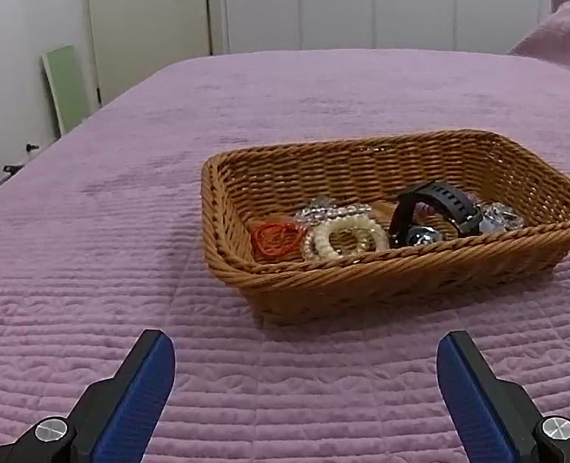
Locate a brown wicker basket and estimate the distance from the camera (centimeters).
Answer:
(539, 170), 34.6 centimeters

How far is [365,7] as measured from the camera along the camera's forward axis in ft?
6.317

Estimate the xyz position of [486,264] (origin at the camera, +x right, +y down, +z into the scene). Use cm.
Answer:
(13.2, 2.2, 27.8)

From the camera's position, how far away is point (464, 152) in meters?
0.416

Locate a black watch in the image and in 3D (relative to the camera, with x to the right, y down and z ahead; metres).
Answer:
(441,202), at (0.097, -0.018, 0.272)

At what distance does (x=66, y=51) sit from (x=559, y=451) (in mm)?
2846

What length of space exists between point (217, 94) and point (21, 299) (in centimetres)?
65.2

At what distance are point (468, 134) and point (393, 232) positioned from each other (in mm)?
163

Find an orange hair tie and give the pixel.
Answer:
[276, 238]

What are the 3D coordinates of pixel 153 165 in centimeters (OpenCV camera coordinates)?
(-16.3, -8.1, 54.6)

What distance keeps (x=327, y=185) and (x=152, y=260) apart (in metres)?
0.165

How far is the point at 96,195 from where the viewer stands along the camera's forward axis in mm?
481

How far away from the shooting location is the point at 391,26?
6.445ft

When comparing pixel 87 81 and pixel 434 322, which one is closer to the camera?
pixel 434 322

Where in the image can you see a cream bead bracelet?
[346, 238]

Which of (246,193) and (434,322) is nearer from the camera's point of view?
(434,322)

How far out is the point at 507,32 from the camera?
192.4cm

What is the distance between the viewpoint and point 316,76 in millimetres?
979

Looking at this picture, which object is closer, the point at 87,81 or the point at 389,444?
the point at 389,444

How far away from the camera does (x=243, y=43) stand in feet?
6.726

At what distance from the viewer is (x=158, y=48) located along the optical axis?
255.8 cm
